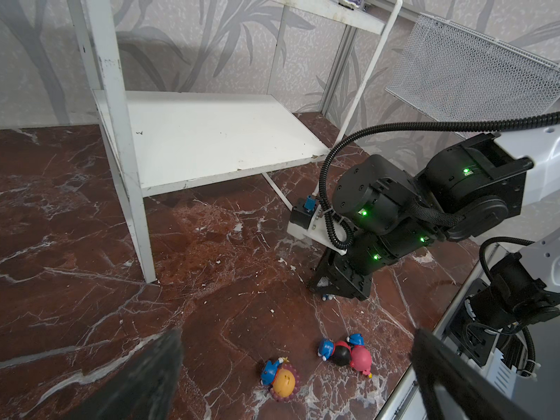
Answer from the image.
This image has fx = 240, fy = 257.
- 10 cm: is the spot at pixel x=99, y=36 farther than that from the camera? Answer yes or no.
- yes
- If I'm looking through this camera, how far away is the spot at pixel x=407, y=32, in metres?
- 0.686 m
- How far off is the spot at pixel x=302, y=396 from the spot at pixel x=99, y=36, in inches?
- 14.9 in
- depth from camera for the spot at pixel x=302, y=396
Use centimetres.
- 29.7 cm
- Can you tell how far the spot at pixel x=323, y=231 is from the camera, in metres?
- 0.320 m
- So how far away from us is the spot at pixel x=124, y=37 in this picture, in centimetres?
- 51.4 cm
